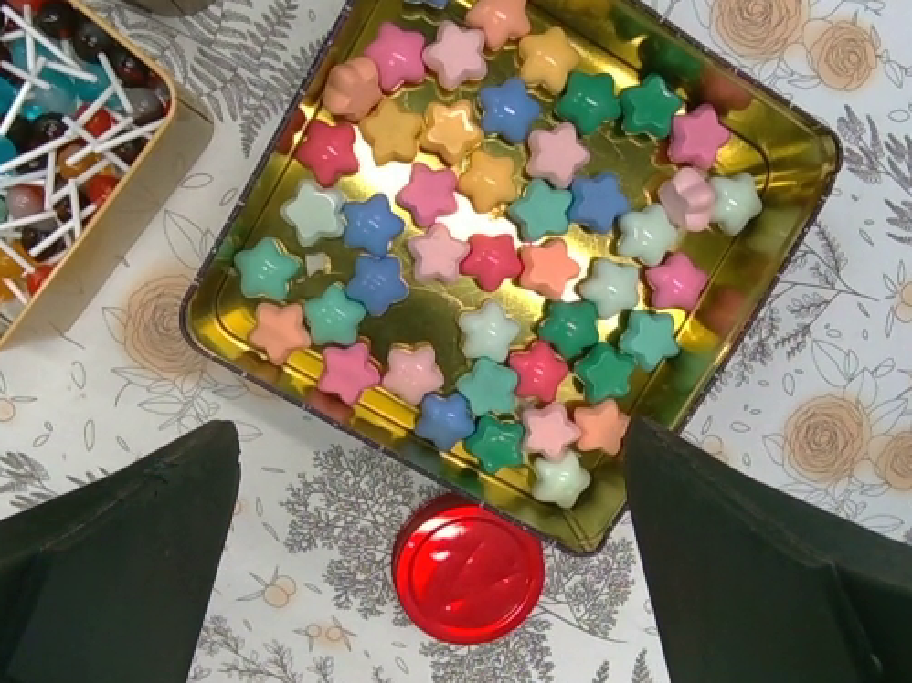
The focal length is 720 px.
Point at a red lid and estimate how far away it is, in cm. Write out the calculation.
Position in the image: (466, 568)
Edge pixels: (399, 539), (528, 611)
Apparent span = sqrt((528 - 399)^2 + (611 - 539)^2) = 148 px
Real span ≈ 6.2 cm
Distance from the camera = focal length * real span / apparent span = 720 * 6.2 / 148 = 30.2 cm
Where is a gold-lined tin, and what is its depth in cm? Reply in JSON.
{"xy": [622, 39], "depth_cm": 25.8}
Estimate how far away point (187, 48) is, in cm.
27.1
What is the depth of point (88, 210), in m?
0.262
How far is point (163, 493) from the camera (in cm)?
11.1
